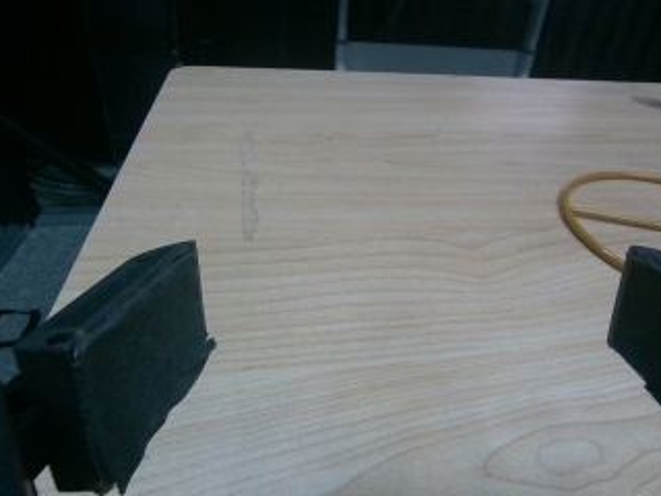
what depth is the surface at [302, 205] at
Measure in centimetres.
Somewhere near 27.5 centimetres.

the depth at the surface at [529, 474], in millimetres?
141 millimetres.

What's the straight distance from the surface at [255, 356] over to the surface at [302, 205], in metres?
Close to 0.118 metres.

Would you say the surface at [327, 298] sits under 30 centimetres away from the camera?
Yep

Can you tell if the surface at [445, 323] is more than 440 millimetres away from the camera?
Nope

